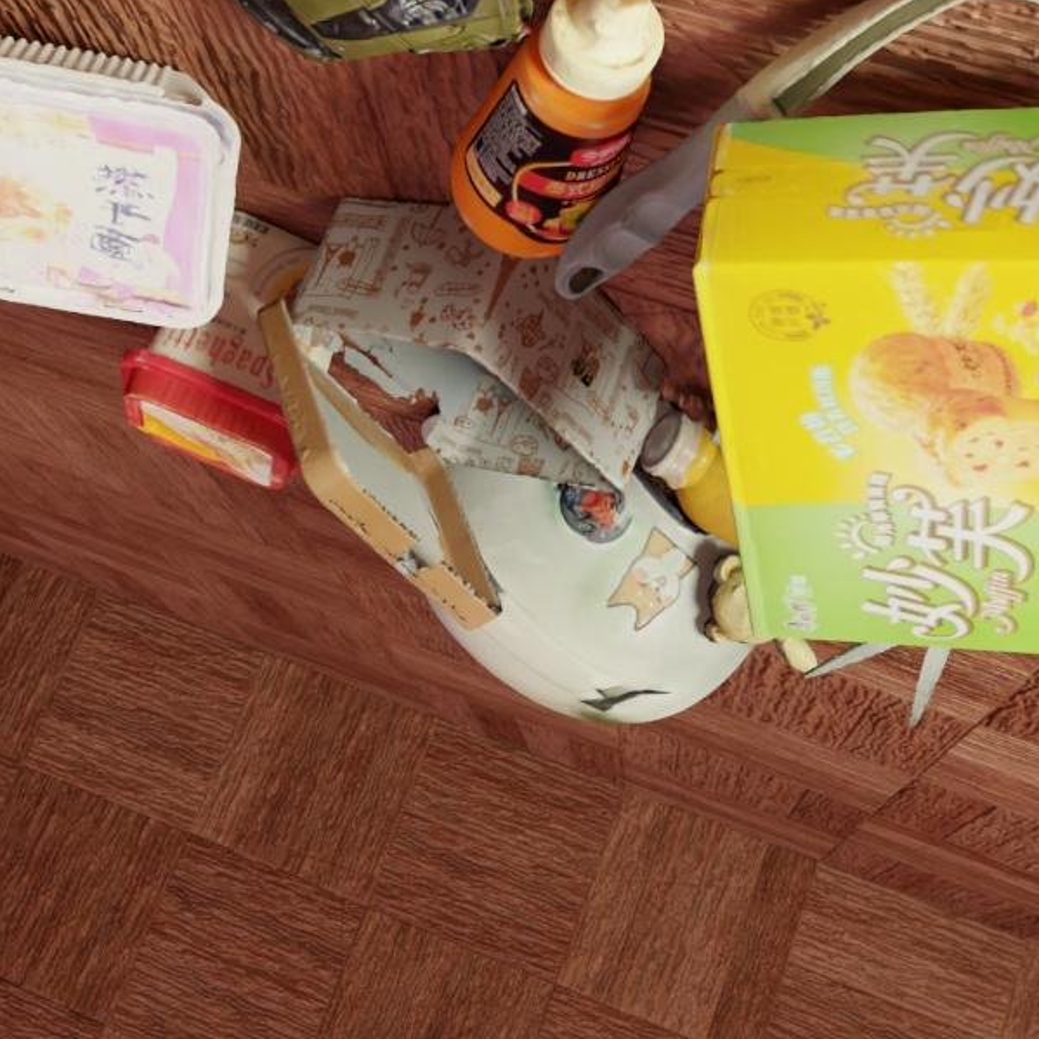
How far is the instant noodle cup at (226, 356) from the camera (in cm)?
90.6
